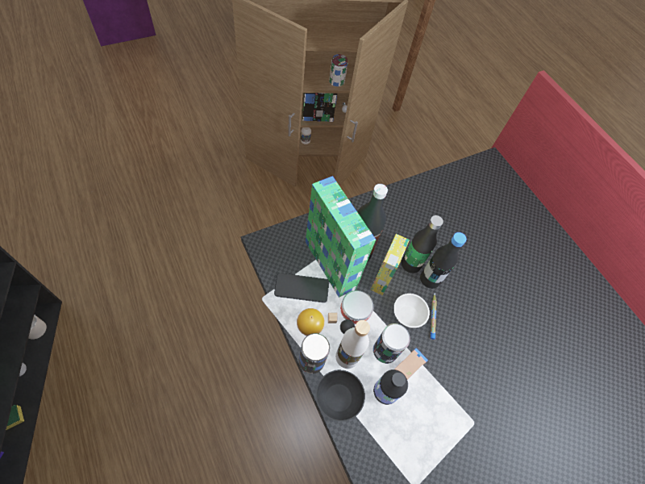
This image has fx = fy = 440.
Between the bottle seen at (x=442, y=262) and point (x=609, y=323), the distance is 0.5 meters.
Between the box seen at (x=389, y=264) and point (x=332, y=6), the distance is 1.3 meters.
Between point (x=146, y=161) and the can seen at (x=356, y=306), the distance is 1.7 meters.
